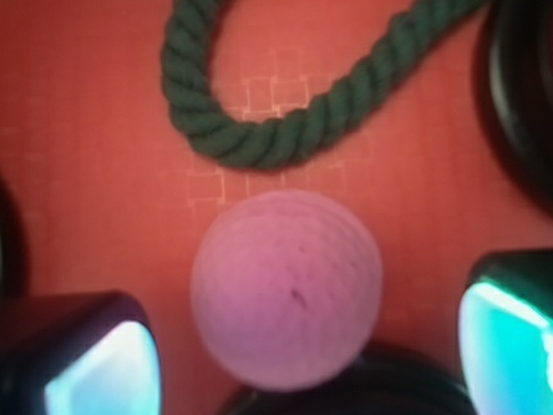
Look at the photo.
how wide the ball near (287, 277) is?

0.038 m

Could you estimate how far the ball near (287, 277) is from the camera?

0.076 m

